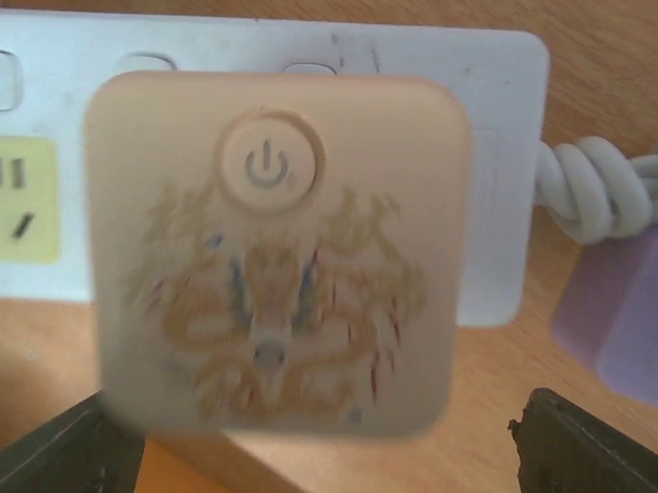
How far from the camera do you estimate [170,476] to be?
16.1 cm

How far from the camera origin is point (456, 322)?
0.069 meters

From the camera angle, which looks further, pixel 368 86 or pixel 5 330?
pixel 5 330

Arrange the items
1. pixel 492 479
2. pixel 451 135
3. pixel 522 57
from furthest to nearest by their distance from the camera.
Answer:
pixel 492 479, pixel 522 57, pixel 451 135

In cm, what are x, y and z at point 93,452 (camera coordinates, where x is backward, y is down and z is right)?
(-7.5, 3.3, -3.7)

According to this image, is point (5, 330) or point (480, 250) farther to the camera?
point (5, 330)

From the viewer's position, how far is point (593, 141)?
0.130m

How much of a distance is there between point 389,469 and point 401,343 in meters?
0.121

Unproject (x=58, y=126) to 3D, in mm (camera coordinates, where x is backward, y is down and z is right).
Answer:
(-123, -31, -70)

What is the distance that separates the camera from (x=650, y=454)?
0.222ft

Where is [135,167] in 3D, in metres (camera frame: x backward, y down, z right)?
(-0.066, -0.011, -0.027)

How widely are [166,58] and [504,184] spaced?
9.2cm

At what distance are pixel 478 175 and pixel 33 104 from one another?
117 millimetres

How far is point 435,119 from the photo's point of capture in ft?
0.210

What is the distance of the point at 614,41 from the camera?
0.143 m

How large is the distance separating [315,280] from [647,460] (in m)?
0.053

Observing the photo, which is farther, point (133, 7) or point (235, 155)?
point (133, 7)

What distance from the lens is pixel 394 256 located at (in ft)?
0.219

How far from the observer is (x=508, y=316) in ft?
0.425

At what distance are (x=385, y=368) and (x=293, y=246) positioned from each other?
2.2 cm

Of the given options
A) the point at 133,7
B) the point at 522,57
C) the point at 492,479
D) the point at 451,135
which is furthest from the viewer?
the point at 492,479

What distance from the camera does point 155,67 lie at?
12.0cm

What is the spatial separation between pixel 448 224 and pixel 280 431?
4.0 cm
